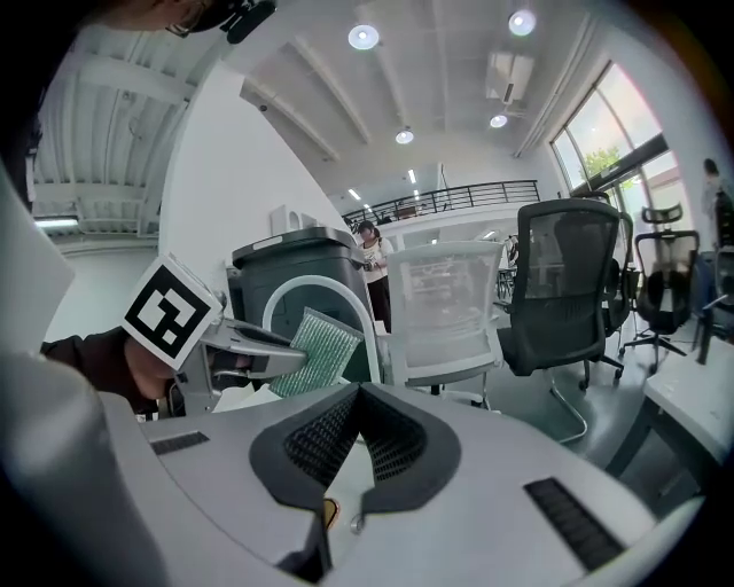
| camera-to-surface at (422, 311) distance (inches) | 24.7 |
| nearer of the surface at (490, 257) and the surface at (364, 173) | surface at (490, 257) |
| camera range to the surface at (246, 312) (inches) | 27.4 |
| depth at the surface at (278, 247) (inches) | 22.1 |
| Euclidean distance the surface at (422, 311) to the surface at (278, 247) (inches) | 22.7 |
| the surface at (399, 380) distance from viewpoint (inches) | 24.2 |
